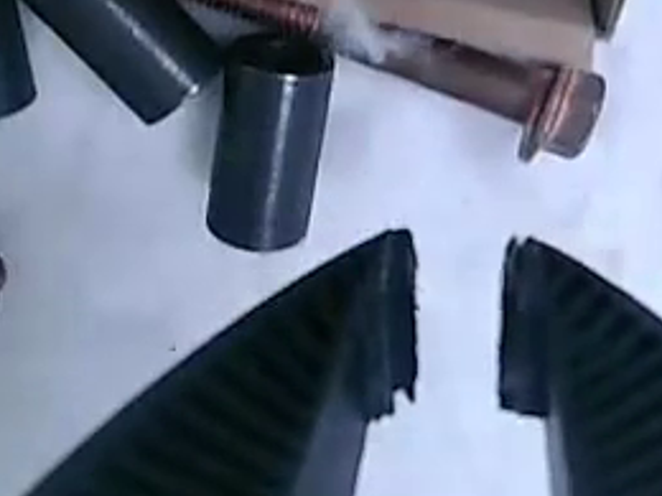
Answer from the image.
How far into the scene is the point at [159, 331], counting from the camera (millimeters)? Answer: 231 mm.
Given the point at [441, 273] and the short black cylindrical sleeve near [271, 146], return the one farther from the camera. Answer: The point at [441, 273].
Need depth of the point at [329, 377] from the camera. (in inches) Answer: 4.5 in.
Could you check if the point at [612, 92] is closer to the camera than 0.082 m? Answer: No.
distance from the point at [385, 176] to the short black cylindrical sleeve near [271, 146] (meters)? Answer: 0.030 m.
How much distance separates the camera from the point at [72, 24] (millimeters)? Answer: 183 mm.
